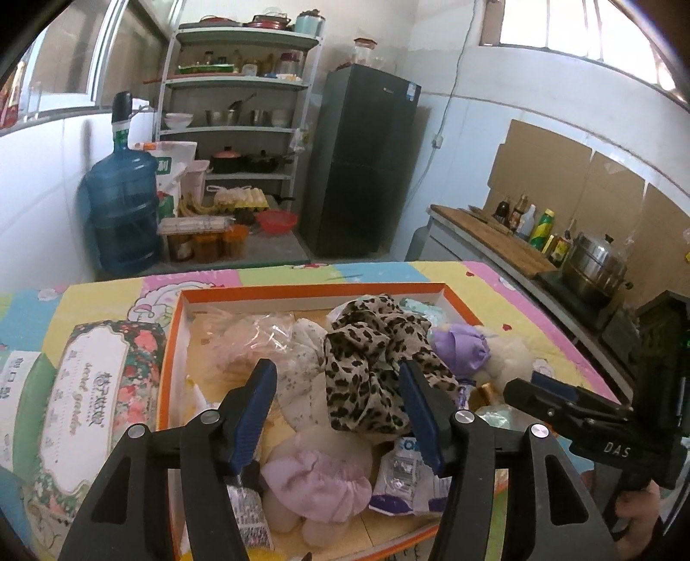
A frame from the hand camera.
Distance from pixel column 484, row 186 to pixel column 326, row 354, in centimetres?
172.5 centimetres

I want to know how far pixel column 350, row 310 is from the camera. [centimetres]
17.0 centimetres

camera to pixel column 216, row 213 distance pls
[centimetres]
113.3 centimetres

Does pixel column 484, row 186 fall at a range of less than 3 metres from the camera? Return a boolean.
true

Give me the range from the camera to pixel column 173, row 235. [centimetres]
76.0 centimetres

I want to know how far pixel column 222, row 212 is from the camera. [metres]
1.151 metres

